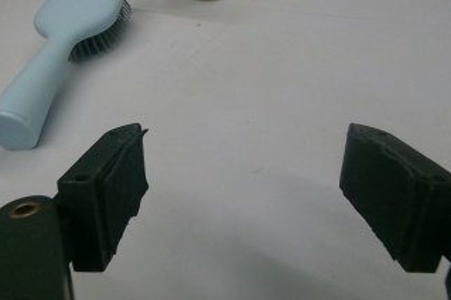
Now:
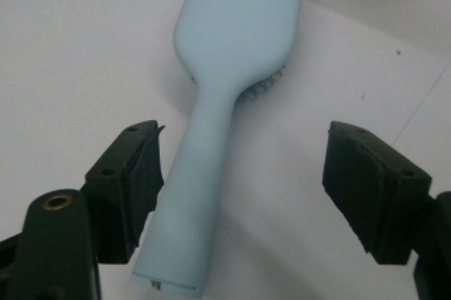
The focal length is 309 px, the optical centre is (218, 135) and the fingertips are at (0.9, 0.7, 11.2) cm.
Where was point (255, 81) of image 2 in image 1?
[91, 34]
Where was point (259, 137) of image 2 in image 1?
[99, 73]
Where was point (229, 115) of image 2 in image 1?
[66, 52]
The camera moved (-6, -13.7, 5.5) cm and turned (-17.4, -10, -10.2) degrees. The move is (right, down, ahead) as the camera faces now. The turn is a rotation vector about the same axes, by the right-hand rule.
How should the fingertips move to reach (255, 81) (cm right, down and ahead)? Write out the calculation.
Match in image 1: (91, 34)
Lens distortion: small
Corrected for the turn = (91, 34) rotated by (17.4, 10, 10.2) degrees = (165, -96)
Parallax in y = -96 - 81 = -177 px
Pixels from centre = -96 - 135 = -231 px
Depth = (focal length * move down - pixels from centre * move ahead) / parallax = (309 * (-13.7) - (-231) * 5.5) / (-177) = (-4233.3 - (-1270.5)) / (-177) = -2962.8 / (-177) = 16.7 cm
Right of the camera = (x - centre x) * depth / focal length = (255 - 218) * 16.7 / 309 = 2.0 cm
Down from the camera = (y - centre y) * depth / focal length = (81 - 135) * 16.7 / 309 = -2.9 cm
Offset = (right, down, depth) - fingertips = (2.0, -2.9, 16.7) - (0.9, 0.7, 11.2) = (1.1, -3.6, 5.5) cm
Between the fingers? no
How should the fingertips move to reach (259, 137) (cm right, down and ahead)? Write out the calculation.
Match in image 1: (99, 73)
Lens distortion: small
Corrected for the turn = (99, 73) rotated by (17.4, 10, 10.2) degrees = (169, -46)
Parallax in y = -46 - 137 = -183 px
Pixels from centre = -46 - 135 = -181 px
Depth = (focal length * move down - pixels from centre * move ahead) / parallax = (309 * (-13.7) - (-181) * 5.5) / (-183) = (-4233.3 - (-995.5)) / (-183) = -3237.8 / (-183) = 17.7 cm
Right of the camera = (x - centre x) * depth / focal length = (259 - 218) * 17.7 / 309 = 2.3 cm
Down from the camera = (y - centre y) * depth / focal length = (137 - 135) * 17.7 / 309 = 0.1 cm
Offset = (right, down, depth) - fingertips = (2.3, 0.1, 17.7) - (0.9, 0.7, 11.2) = (1.4, -0.6, 6.5) cm
Between the fingers? no
